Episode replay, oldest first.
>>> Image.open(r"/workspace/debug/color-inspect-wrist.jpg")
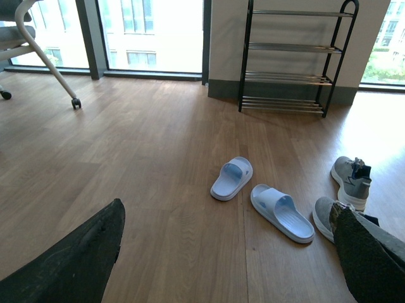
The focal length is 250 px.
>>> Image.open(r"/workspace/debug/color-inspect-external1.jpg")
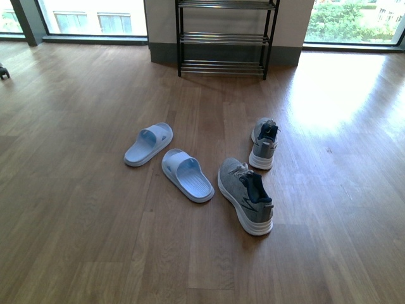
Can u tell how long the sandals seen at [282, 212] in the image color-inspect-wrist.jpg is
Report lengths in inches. Approximately 8.7 inches
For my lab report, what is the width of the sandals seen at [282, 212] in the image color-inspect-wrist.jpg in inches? Approximately 3.6 inches
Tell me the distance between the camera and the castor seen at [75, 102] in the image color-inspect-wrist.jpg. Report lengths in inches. Approximately 58.6 inches
